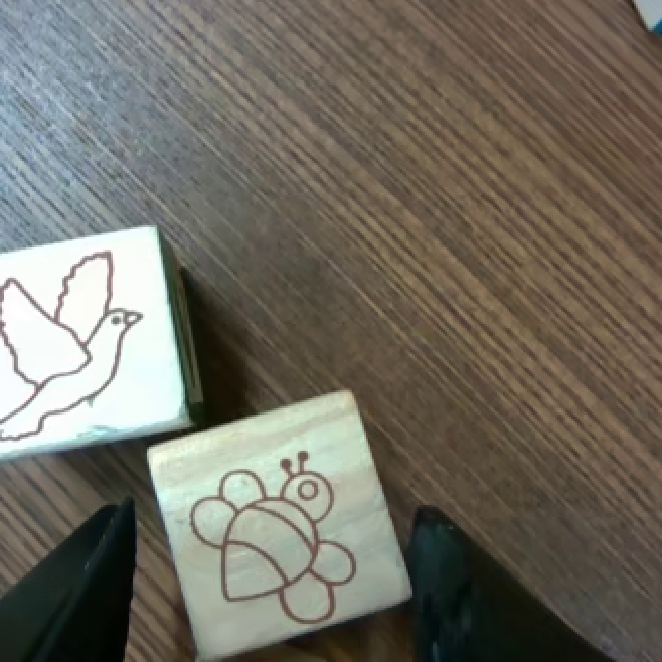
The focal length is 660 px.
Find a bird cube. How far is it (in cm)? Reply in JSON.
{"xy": [69, 306], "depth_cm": 9.3}
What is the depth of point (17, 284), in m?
0.094
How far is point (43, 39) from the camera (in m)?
0.132
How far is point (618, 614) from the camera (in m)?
0.119
